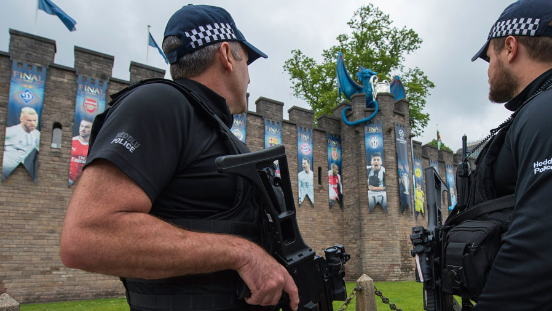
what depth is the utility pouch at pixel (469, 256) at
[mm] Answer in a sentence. Relative to the camera, the utility pouch at pixel (469, 256) sits at a depth of 911 mm.
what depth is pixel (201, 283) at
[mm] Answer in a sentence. Relative to the camera, pixel (201, 283) sits at a depth of 889 mm.
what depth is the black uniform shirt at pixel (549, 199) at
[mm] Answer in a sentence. Relative to the camera, the black uniform shirt at pixel (549, 199) sits at a depth of 800 mm.
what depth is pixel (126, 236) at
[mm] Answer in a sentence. Relative to the camera, pixel (126, 236) sits at a depth of 773 mm.
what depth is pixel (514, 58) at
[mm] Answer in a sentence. Relative to the camera, pixel (514, 58) sits at a depth of 1049 mm.
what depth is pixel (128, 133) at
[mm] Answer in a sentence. Relative to the camera, pixel (128, 133) sits at a depth of 799 mm.
